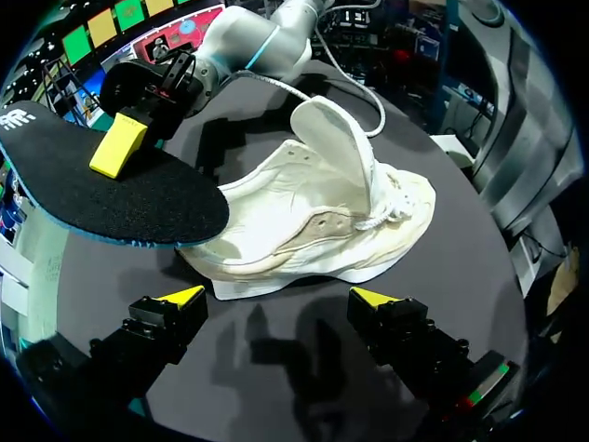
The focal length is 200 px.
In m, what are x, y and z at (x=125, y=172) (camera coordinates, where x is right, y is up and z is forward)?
(-0.100, 0.029, 0.082)

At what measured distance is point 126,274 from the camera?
215 mm

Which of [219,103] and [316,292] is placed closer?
[316,292]

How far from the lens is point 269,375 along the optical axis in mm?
153

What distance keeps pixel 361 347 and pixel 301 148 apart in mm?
199

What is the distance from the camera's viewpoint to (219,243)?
0.147m

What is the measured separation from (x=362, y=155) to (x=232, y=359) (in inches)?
8.46

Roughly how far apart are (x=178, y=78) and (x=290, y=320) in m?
0.253

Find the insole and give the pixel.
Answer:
(108,196)

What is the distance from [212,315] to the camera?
0.189 meters

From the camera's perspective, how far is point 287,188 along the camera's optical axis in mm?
193

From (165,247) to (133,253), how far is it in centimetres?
24.5

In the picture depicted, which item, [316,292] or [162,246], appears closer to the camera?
[162,246]

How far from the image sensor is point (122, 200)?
74mm

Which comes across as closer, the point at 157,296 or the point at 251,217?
the point at 251,217

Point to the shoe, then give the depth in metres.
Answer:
(312, 231), 0.125 metres

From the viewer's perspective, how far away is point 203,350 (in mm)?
166

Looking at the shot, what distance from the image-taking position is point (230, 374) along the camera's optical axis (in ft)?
0.500

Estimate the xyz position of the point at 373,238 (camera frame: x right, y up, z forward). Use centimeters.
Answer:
(7.1, -1.6, 16.5)
